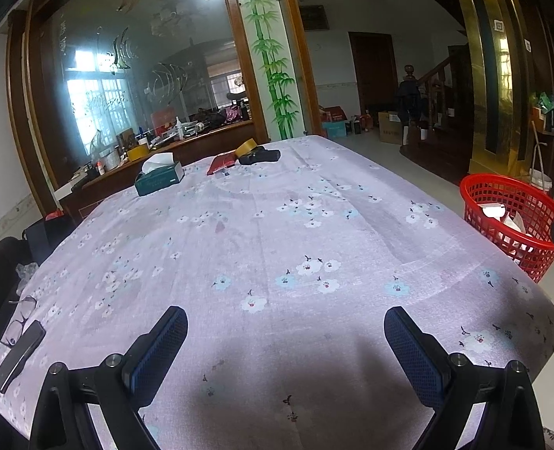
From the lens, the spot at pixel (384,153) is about 2905 millimeters away.
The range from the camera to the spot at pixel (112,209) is 654 millimeters.
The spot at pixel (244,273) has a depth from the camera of 262 millimeters.
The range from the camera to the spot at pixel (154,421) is 118 millimeters.
